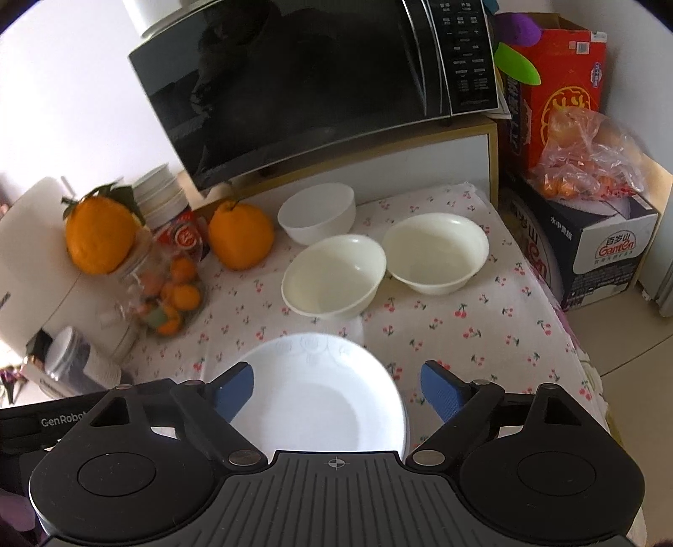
(1) Camera distance of the microwave near 320,84? Use a full sentence.
Solution: The camera sees the microwave near 320,84 at a depth of 12.6 in.
(2) Is point 380,309 nearer to the camera than point 458,212, or the other way round? Use a full sentence.
Solution: In this photo, of point 458,212 and point 380,309, the one closer to the camera is point 380,309.
(3) Check which of point 81,216 and point 536,130 is farther from the camera. Use a full sentence.
Solution: Of point 81,216 and point 536,130, the one with the larger depth is point 536,130.
(4) If you measured straight from point 81,216 to point 536,130 with a ruler, what would you get? Use a full sentence.
Solution: The distance separating point 81,216 and point 536,130 is roughly 28.7 in.
(5) Say the depth of point 192,168. Use a full sentence.
Solution: From where the picture was taken, point 192,168 is about 14.5 in away.
(6) How far is point 78,293 from where the picture was taken? Use a full sentence.
Solution: From the viewpoint of this photo, point 78,293 is 12.2 in away.
